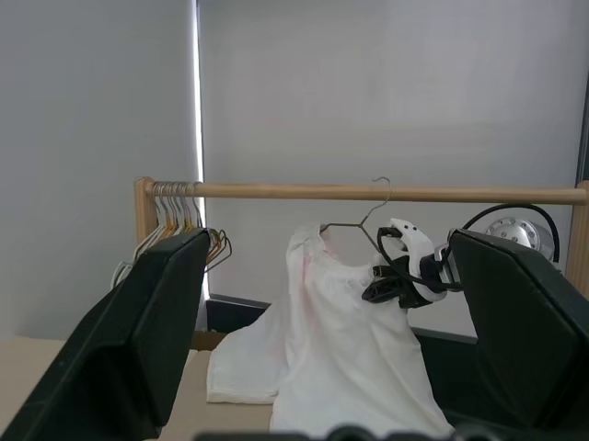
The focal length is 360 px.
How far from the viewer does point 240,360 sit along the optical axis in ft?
2.02

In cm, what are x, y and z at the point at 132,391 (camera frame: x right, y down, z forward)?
(-2.9, 3.1, 6.6)

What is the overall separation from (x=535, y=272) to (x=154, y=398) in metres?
0.08

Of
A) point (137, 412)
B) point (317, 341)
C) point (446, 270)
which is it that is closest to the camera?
point (137, 412)

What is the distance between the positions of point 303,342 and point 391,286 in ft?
0.56

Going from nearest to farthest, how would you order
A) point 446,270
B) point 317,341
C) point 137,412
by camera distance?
1. point 137,412
2. point 446,270
3. point 317,341

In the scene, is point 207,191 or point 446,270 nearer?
point 446,270

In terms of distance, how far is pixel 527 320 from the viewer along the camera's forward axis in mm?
71

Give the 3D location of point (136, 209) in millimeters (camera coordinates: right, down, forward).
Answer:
(-292, -22, 683)

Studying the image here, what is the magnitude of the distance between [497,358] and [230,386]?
22.31 inches

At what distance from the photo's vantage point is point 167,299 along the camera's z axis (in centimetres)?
7.2

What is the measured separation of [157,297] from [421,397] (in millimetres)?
512

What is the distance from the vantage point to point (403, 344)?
1.692 feet

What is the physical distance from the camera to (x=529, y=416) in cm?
7.0

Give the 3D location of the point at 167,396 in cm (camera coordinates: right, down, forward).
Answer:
(-2.5, 3.6, 7.3)

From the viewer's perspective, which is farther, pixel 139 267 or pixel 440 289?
pixel 440 289

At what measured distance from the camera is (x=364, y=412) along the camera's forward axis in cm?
49.6

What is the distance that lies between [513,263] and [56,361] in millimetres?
88

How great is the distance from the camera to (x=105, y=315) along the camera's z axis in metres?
0.06

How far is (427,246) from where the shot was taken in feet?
1.53

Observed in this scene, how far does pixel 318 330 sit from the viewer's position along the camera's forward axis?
0.56 m

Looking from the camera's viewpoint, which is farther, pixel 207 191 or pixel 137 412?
pixel 207 191
